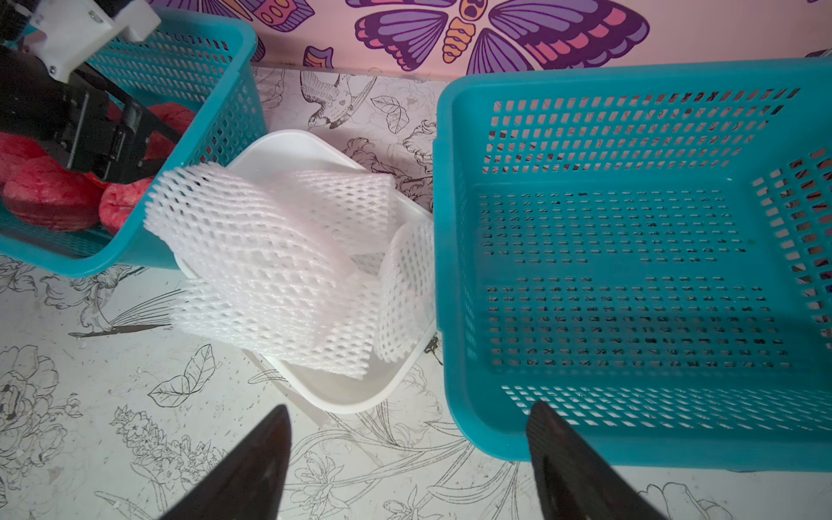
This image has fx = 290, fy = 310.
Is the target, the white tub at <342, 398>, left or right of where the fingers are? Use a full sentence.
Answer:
The white tub at <342, 398> is positioned to the gripper's left.
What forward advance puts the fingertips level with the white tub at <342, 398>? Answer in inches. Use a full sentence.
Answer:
The approach-axis offset between the TCP and the white tub at <342, 398> is 3.2 inches.
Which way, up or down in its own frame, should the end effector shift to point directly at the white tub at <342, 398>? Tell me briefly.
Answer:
You'd move down.
